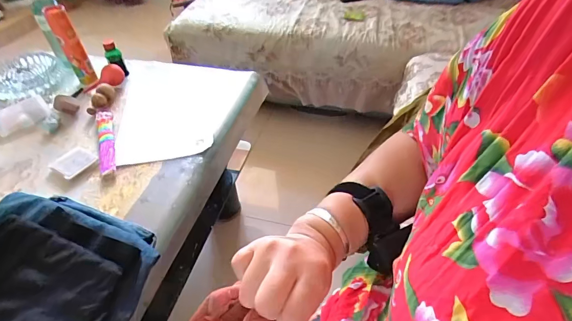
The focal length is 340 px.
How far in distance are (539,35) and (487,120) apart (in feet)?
0.196

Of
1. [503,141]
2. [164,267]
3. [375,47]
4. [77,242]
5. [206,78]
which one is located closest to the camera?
[503,141]

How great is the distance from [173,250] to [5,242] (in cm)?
23.6

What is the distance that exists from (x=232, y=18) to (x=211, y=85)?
1.688 feet

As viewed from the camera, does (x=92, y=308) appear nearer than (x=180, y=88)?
Yes

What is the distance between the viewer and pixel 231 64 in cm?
147.9

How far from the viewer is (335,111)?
1.536 meters

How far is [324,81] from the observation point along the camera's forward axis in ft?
4.671

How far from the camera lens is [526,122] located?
0.207 meters

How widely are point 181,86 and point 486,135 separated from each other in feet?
3.260

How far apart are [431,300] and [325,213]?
0.541 feet

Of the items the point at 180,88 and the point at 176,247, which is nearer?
the point at 176,247

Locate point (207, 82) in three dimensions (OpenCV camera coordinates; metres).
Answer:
(-0.242, -0.243, 1.053)

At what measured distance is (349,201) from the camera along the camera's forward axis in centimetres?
37.7

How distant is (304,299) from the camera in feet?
0.886

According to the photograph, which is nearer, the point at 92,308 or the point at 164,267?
the point at 92,308

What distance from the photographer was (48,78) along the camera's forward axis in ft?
3.074

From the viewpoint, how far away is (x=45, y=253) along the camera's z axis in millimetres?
487

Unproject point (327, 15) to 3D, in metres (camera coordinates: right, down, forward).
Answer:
(0.176, -0.613, 1.437)

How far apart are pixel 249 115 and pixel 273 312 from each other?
109.1 centimetres

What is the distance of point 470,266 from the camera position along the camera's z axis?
0.199 m

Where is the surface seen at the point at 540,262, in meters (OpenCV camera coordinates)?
(0.131, 0.052, 0.175)

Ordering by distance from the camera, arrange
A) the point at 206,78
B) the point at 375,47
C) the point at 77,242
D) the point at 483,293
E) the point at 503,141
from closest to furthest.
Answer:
1. the point at 483,293
2. the point at 503,141
3. the point at 77,242
4. the point at 206,78
5. the point at 375,47
